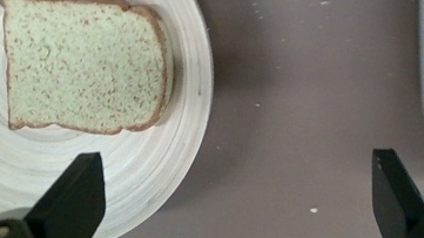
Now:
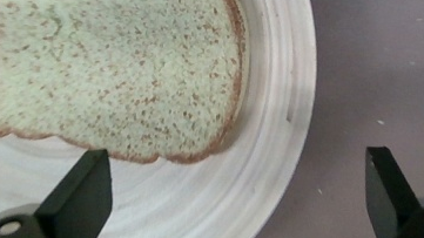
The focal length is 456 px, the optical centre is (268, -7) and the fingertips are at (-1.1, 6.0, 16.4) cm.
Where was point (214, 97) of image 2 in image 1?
[151, 84]
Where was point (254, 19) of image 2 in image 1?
[171, 32]
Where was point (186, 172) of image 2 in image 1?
[141, 137]
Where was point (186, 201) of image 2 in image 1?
[144, 158]
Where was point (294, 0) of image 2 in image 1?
[192, 18]
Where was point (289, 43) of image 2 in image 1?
[192, 48]
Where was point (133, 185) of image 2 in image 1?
[109, 152]
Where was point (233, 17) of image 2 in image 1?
[156, 32]
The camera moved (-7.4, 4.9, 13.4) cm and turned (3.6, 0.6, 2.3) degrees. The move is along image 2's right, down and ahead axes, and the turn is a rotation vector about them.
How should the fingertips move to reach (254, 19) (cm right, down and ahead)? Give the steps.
Same point in image 1: (171, 32)
Lens distortion: small
With the camera's turn undone = (171, 32) rotated by (-3.6, -0.6, -2.3) degrees = (167, 65)
Shift in x = 167 - 254 = -87 px
Pixels from centre = 167 - 268 = -101 px
Depth = (focal length * move right - pixels from centre * move ahead) / shift = (456 * (-7.4) - (-101) * 13.4) / (-87) = (-3374.4 - (-1353.4)) / (-87) = -2021 / (-87) = 23.2 cm
Right of the camera = (x - centre x) * depth / focal length = (254 - 268) * 23.2 / 456 = -0.7 cm
Down from the camera = (y - centre y) * depth / focal length = (19 - (-7)) * 23.2 / 456 = 1.3 cm
From the fingertips = (right, down, depth) - fingertips = (-0.7, 1.3, 23.2) - (-1.1, 6.0, 16.4) = (0.4, -4.7, 6.8) cm
Would the fingertips close on that exact spot? no
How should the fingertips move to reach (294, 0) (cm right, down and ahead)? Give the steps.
Same point in image 1: (192, 18)
Lens distortion: small
With the camera's turn undone = (192, 18) rotated by (-3.6, -0.6, -2.3) degrees = (188, 50)
Shift in x = 188 - 294 = -106 px
Pixels from centre = 188 - 268 = -80 px
Depth = (focal length * move right - pixels from centre * move ahead) / shift = (456 * (-7.4) - (-80) * 13.4) / (-106) = (-3374.4 - (-1072)) / (-106) = -2302.4 / (-106) = 21.7 cm
Right of the camera = (x - centre x) * depth / focal length = (294 - 268) * 21.7 / 456 = 1.2 cm
Down from the camera = (y - centre y) * depth / focal length = (0 - (-7)) * 21.7 / 456 = 0.3 cm
From the fingertips = (right, down, depth) - fingertips = (1.2, 0.3, 21.7) - (-1.1, 6.0, 16.4) = (2.3, -5.7, 5.3) cm
Would the fingertips close on that exact spot? no
